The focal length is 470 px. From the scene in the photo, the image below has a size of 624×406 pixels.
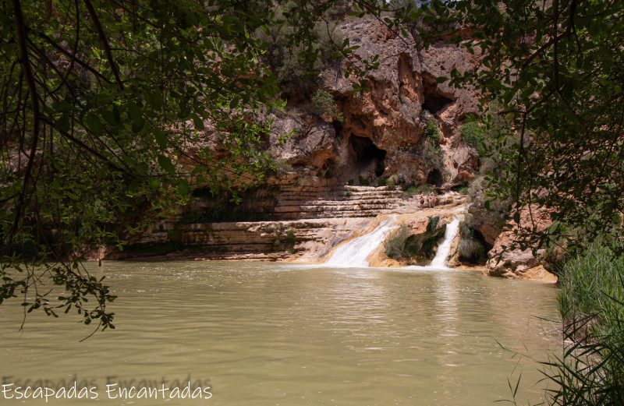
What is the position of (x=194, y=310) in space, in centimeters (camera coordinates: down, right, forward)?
(166, -181, 728)

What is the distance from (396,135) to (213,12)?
26.4 metres

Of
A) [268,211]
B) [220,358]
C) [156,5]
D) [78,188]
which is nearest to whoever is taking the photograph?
[156,5]

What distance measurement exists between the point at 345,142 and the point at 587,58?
25.7m

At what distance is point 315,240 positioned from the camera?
2152 cm

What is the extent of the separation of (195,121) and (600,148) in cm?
315

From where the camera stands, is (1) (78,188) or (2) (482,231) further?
(2) (482,231)

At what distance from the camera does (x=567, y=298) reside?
19.0 ft

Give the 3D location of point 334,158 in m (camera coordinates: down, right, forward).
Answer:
(-2.54, 1.27, 27.08)

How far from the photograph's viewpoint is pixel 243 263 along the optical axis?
20.3 meters

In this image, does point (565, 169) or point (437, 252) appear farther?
point (437, 252)

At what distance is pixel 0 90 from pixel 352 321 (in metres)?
4.96

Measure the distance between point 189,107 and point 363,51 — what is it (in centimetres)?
2633

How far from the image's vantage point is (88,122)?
5.13 feet

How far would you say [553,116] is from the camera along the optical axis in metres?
2.56

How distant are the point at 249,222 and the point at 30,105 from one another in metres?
20.0

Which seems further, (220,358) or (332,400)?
(220,358)

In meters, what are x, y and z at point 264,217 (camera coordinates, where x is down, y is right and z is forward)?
(0.72, -2.48, 24.42)

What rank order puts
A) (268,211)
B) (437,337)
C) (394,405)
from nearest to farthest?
(394,405), (437,337), (268,211)

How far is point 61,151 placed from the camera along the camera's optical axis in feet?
10.5

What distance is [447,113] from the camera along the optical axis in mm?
30422

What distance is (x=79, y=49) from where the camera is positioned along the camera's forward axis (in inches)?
120

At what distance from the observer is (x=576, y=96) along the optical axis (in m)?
3.25
